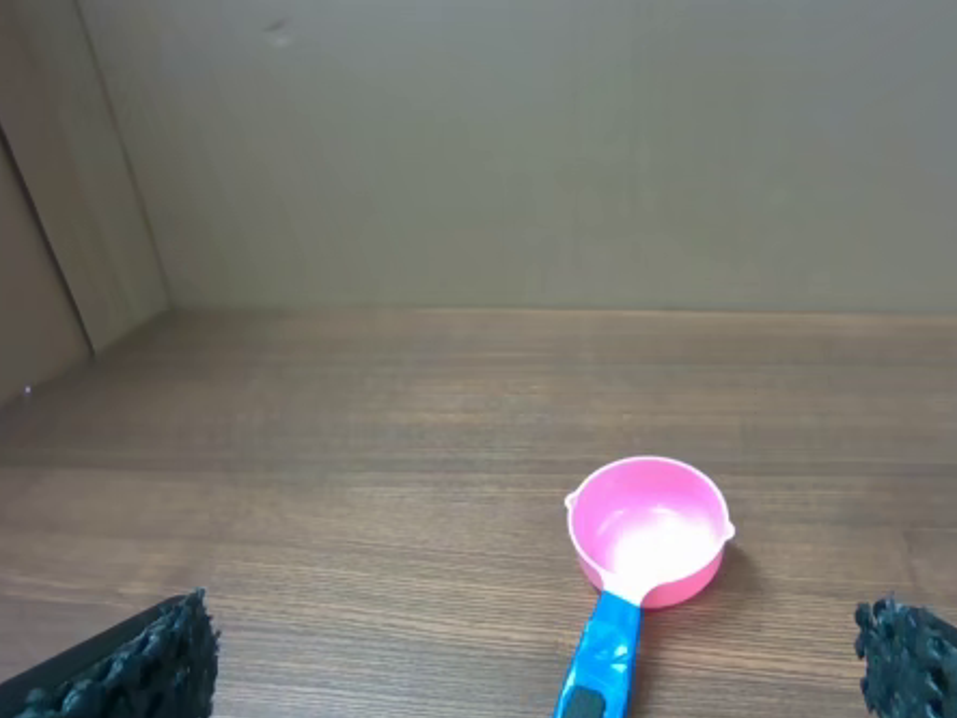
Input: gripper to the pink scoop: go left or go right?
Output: right
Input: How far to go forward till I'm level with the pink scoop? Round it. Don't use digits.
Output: twenty-one centimetres
